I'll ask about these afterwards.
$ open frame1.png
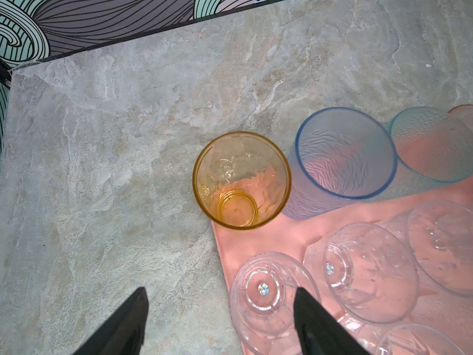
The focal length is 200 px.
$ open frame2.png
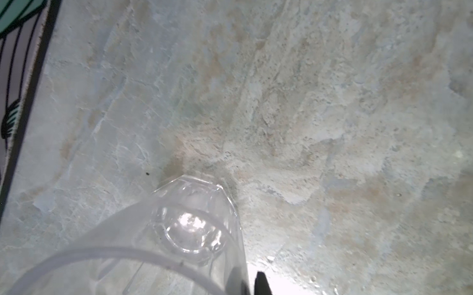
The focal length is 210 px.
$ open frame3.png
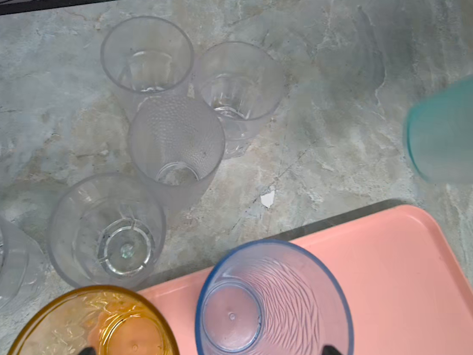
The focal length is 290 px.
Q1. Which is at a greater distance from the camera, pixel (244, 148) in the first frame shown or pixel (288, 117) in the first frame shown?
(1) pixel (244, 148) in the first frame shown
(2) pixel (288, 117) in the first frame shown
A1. (2)

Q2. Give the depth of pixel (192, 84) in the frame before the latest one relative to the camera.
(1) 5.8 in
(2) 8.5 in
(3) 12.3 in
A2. (1)

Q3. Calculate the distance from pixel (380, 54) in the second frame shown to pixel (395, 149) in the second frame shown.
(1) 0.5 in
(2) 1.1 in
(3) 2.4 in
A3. (3)

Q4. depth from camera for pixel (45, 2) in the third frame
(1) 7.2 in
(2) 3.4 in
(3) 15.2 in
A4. (3)

